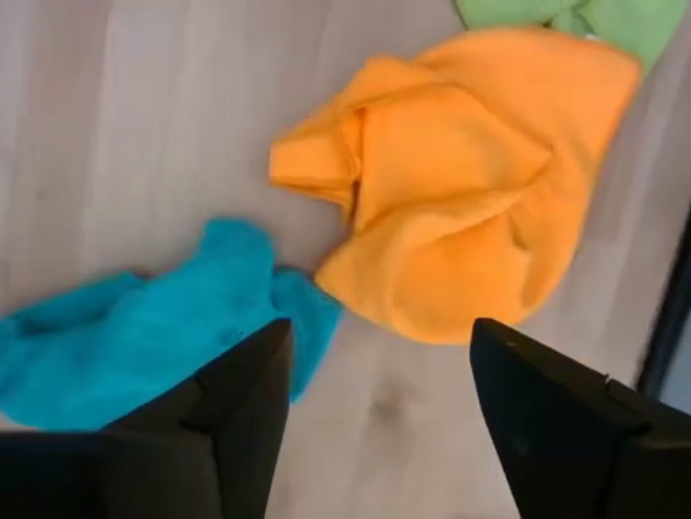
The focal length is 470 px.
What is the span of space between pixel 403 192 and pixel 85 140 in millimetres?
221

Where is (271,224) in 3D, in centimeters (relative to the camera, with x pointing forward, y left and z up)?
(34.3, 5.5, 2.6)

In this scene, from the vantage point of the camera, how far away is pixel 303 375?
13.91 inches

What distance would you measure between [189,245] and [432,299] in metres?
0.181

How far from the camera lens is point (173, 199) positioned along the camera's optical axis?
329mm

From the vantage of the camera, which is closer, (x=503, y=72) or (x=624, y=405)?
(x=624, y=405)

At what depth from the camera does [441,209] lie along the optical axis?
1.055ft

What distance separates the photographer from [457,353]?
1.255 feet

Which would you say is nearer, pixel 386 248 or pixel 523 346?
pixel 523 346

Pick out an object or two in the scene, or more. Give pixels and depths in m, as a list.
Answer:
- teal towel (148, 339): 0.286 m

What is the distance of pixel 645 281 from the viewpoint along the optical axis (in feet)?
1.302

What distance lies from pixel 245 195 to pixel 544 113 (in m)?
0.230

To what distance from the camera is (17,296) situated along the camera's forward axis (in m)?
0.325

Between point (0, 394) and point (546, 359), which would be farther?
point (0, 394)

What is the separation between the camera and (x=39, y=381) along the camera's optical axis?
11.61 inches

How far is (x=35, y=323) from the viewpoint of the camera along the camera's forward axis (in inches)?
12.21

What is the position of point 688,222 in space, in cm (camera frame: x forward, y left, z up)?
(39.5, -29.1, 3.1)

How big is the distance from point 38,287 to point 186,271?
0.126 meters
